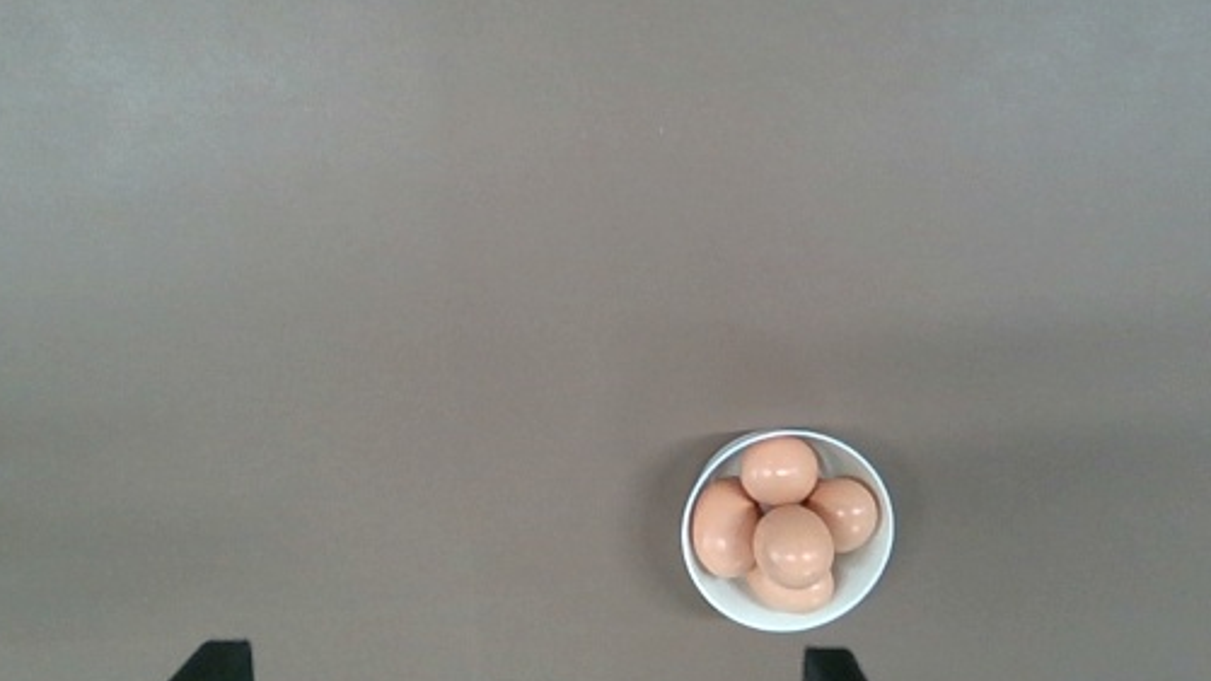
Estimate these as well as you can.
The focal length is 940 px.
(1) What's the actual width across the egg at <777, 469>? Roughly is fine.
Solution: 4 centimetres
